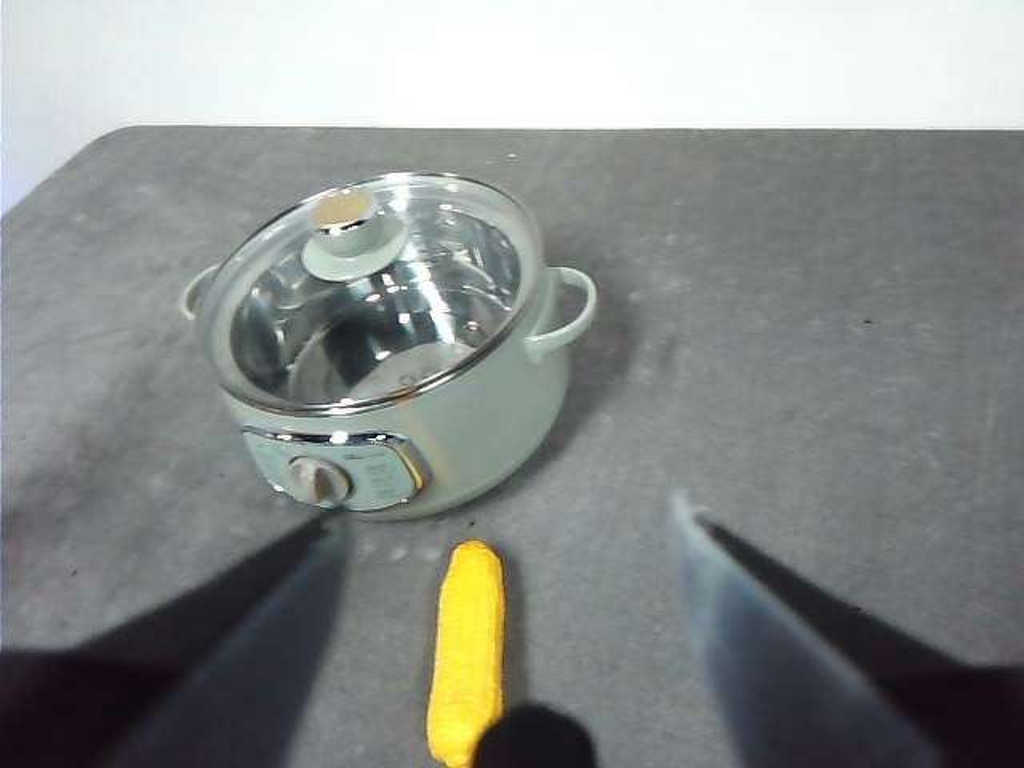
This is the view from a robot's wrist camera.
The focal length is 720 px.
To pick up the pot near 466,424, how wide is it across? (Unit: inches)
8.9
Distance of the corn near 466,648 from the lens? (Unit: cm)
40.9
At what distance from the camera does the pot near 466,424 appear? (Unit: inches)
17.4
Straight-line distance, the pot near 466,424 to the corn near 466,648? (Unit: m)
0.129
